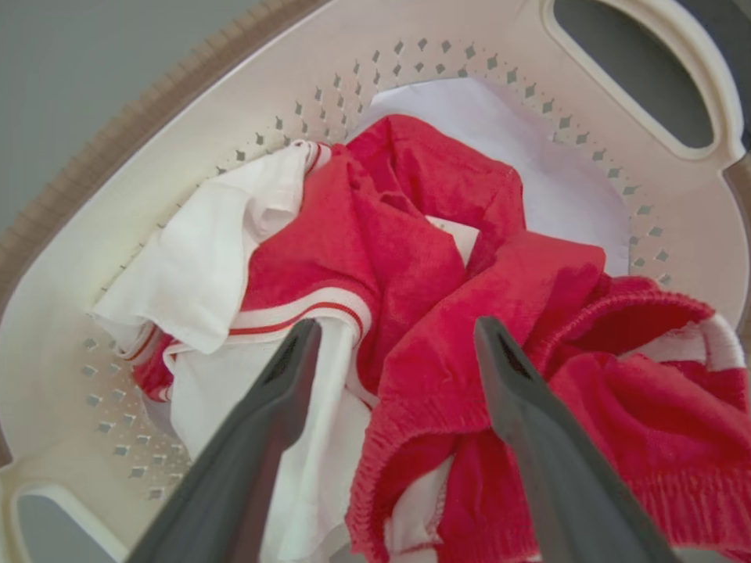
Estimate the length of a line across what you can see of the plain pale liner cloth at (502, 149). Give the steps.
Physical span ≈ 15.9 cm
Edges: (398, 88), (629, 223)
Apparent span = √((629 - 398)² + (223 - 88)²) = 268 px
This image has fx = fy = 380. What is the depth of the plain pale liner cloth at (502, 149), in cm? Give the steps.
Distance = focal length × physical span / apparent span = 380 × 15.9 / 268 = 22.5 cm
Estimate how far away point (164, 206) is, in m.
0.187
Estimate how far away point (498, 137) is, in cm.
23.5
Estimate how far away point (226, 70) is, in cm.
16.5
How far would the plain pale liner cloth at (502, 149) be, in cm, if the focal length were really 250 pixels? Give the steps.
Distance = focal length × physical span / apparent span = 250 × 15.9 / 268 = 14.8 cm
